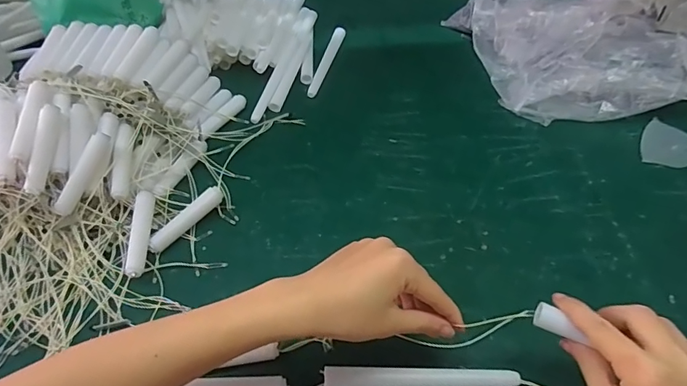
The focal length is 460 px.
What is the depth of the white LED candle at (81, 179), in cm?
45.9
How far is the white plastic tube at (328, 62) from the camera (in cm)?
66.2
